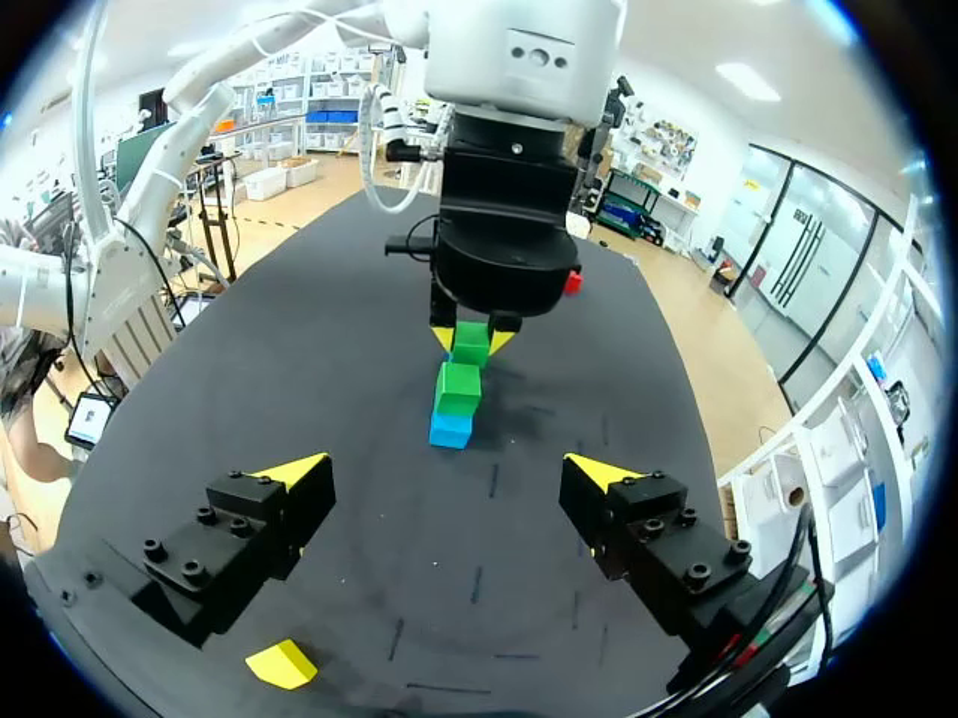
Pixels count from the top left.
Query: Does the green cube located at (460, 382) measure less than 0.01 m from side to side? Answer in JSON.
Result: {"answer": false}
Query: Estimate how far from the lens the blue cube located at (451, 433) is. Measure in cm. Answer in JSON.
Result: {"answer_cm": 24.4}
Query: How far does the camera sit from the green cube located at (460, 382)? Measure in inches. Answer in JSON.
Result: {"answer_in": 9.3}
